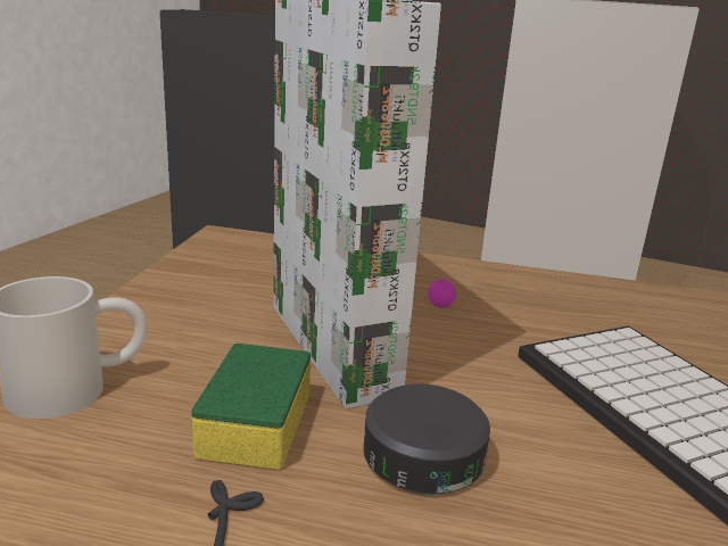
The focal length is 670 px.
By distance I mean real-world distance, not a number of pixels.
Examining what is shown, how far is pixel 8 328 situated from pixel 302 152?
24.9cm

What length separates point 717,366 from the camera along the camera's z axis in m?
0.611

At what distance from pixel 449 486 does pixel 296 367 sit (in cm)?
14.0

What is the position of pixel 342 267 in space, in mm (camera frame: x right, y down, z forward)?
(-15, -4, 487)

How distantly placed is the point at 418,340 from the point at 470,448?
0.205 meters

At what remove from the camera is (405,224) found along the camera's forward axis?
1.553ft

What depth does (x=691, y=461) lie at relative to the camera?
0.456m

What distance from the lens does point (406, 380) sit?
55.9 centimetres

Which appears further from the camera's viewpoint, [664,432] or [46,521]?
[664,432]

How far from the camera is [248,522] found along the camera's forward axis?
0.401 metres

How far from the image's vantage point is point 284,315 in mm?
636

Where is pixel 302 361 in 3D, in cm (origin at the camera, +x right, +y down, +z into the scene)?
(-4.6, 6.6, 50.0)

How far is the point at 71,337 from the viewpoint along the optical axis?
472 mm

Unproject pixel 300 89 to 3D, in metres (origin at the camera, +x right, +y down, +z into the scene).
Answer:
(-0.050, -0.145, 0.527)

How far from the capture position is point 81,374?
1.601 ft

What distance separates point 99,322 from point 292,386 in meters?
0.250

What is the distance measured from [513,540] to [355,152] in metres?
0.262

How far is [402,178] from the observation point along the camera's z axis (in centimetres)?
45.8

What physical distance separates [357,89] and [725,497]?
0.351 metres
